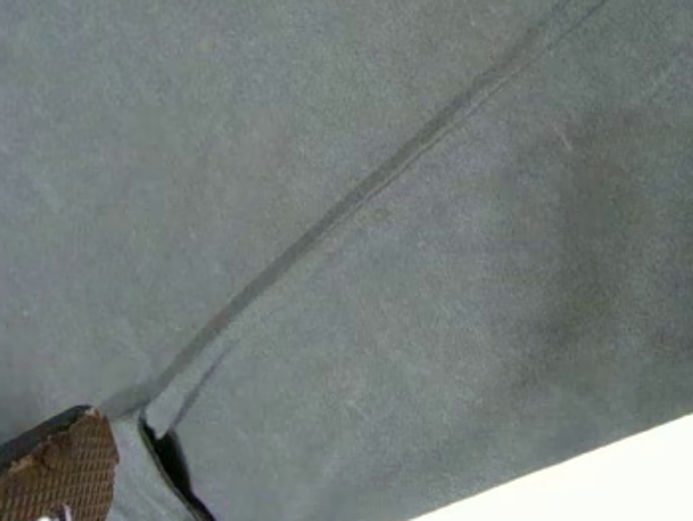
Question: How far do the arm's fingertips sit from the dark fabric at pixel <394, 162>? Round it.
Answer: Around 6 in.

